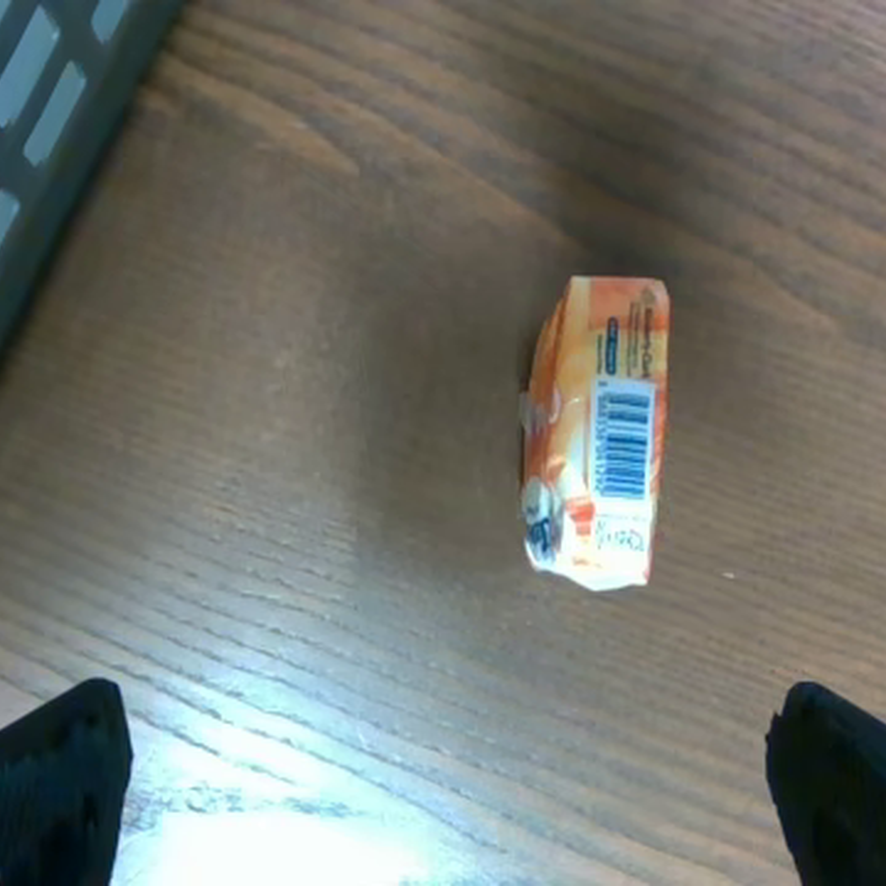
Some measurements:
gripper has to go right for the orange packet? Reply YES or NO. -> YES.
How far ahead of the fingertips, along the approach axis, is the orange packet, in centimetres? -> 10.8
